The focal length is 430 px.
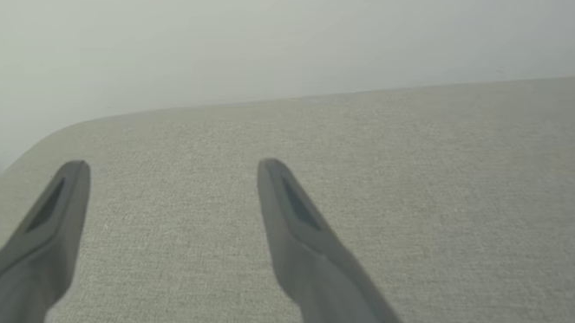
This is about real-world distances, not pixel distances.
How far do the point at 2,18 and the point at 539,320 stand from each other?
84.1 cm

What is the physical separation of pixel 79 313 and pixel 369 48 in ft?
1.897

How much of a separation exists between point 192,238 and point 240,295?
0.065 metres

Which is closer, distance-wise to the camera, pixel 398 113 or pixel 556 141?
pixel 556 141

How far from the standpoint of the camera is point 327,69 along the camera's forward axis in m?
0.712

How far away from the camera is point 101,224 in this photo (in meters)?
0.328

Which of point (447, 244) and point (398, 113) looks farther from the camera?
point (398, 113)

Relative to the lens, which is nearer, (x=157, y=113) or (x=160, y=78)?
(x=157, y=113)

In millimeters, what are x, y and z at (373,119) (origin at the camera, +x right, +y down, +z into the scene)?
(82, -42, 445)

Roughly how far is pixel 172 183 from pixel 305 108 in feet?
0.608

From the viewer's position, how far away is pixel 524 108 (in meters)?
0.434

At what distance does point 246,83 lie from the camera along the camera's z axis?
2.387 ft

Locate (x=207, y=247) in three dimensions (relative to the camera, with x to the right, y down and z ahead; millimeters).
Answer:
(-56, 61, 299)

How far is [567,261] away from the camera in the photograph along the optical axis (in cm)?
27.5

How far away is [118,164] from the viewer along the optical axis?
41.6 cm

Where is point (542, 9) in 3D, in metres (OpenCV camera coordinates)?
(0.351, -0.214, 0.663)

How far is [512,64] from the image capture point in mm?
705

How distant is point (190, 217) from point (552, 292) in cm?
22.6

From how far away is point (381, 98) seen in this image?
0.492 m

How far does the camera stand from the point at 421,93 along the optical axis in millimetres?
488

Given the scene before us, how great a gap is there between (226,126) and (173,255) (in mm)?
202

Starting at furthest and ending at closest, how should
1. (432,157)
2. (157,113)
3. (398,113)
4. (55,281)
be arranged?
(157,113)
(398,113)
(432,157)
(55,281)

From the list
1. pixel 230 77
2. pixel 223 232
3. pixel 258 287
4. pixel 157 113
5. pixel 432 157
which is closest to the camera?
pixel 258 287
